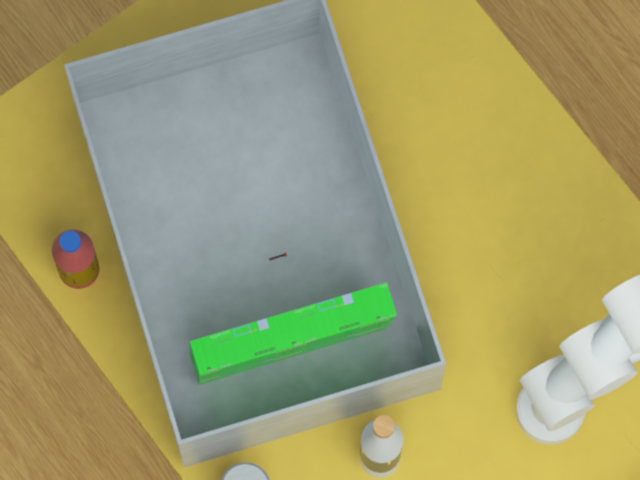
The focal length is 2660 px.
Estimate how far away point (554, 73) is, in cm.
503.8
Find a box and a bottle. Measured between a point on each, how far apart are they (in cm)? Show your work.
Box: at (292, 333), depth ≈ 378.7 cm
Bottle: at (381, 447), depth ≈ 378.0 cm
Difference in the image plane ≈ 20.6 cm
Depth difference = 378.7 - 378.0 = 0.7 cm
Distance = sqrt(difference in the image plane^2 + depth difference^2) = sqrt(20.6^2 + 0.7^2) = 20.6 cm
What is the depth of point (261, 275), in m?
4.022
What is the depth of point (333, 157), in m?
4.074
